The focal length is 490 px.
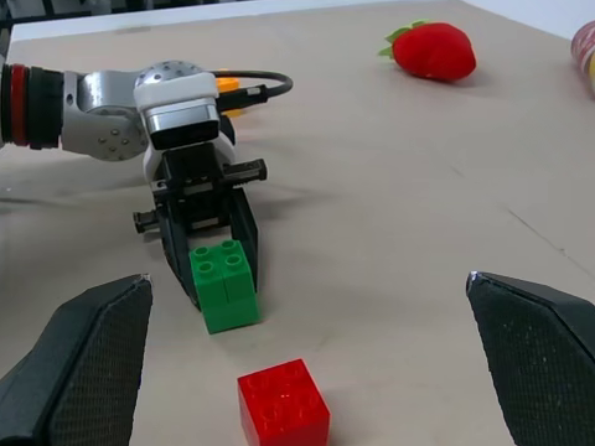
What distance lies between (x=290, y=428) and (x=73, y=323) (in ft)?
0.448

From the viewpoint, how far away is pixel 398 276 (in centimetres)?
30.8

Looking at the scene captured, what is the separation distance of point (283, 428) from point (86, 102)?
256mm

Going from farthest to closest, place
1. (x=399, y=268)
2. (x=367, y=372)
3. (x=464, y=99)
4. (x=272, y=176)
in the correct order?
(x=464, y=99), (x=272, y=176), (x=399, y=268), (x=367, y=372)

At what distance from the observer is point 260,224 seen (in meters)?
0.350

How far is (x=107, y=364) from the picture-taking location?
72 mm

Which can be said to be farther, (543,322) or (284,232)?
(284,232)

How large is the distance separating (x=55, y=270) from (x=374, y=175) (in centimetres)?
25.1

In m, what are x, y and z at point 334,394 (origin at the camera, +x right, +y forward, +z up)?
(0.018, 0.238, -0.083)

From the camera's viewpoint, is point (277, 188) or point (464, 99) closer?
point (277, 188)

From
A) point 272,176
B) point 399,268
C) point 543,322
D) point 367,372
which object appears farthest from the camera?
point 272,176

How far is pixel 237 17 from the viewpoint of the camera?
2.718 ft

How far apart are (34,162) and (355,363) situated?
33.4cm

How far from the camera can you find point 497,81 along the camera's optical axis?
58.9cm

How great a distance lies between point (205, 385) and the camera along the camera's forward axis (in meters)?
0.241

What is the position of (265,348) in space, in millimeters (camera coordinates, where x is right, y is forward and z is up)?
(-17, 261, -67)

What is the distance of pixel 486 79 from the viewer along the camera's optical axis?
589 millimetres

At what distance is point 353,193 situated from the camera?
384 millimetres

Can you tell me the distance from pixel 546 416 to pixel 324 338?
0.193 metres

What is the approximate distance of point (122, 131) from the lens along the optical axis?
342 millimetres

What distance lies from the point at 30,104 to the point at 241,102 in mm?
157

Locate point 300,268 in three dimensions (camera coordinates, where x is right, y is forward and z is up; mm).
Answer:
(2, 314, -29)

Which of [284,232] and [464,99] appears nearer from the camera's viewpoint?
[284,232]
